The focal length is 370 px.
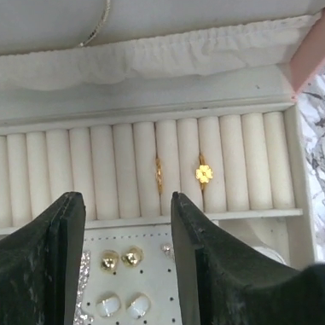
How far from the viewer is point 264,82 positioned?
0.713 feet

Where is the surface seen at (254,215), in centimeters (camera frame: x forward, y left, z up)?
(21.8, -5.3, -3.0)

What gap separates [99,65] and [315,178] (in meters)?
0.20

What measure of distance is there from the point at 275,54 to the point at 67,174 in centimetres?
14.1

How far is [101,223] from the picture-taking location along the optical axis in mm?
220

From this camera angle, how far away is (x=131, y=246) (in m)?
0.22

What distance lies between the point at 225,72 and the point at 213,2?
6.5 cm

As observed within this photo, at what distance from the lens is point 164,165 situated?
22.9 centimetres

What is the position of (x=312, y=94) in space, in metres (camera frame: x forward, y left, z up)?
(0.299, -0.118, 0.054)

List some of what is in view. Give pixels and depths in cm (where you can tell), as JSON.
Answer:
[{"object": "gold ring", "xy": [158, 175]}, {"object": "gathered fabric pocket", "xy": [117, 65], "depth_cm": 18.2}]

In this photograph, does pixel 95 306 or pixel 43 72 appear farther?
pixel 95 306

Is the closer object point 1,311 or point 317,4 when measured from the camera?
point 1,311

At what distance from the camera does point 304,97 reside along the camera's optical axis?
0.980 feet

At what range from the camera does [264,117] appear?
0.759 ft

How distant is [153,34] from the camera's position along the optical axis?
175mm

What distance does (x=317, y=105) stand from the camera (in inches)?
11.74

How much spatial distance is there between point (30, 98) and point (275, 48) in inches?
5.61

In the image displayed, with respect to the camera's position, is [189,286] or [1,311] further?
[189,286]
